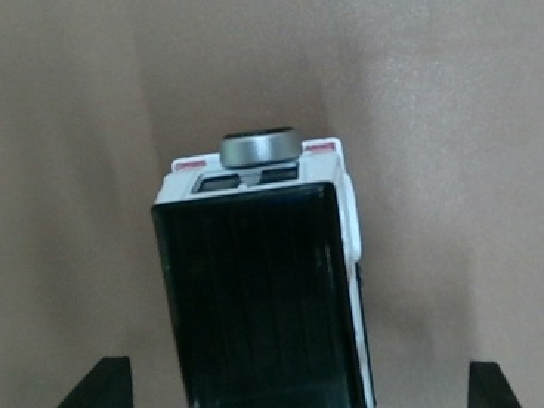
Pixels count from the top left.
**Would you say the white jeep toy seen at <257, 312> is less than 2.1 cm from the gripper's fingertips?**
no

